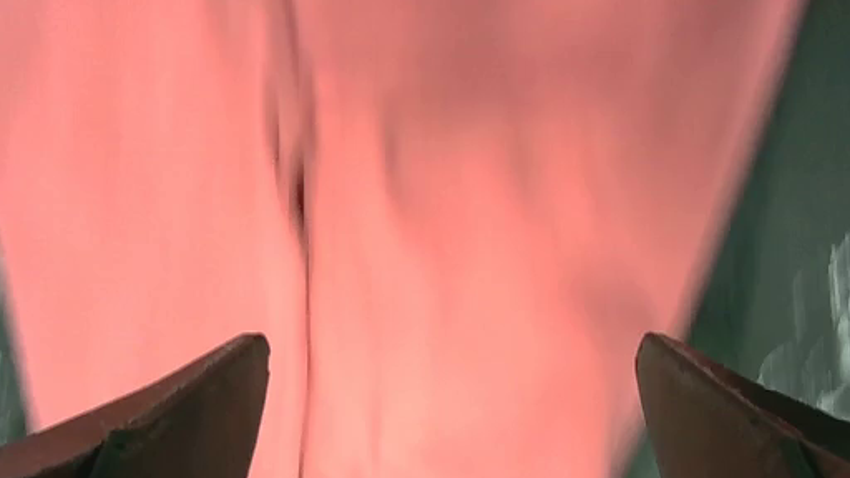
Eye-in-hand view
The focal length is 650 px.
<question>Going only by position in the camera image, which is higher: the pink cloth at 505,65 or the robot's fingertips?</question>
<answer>the pink cloth at 505,65</answer>
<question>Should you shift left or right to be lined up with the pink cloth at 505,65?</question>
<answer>right</answer>
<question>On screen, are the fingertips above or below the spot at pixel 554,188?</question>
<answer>below</answer>
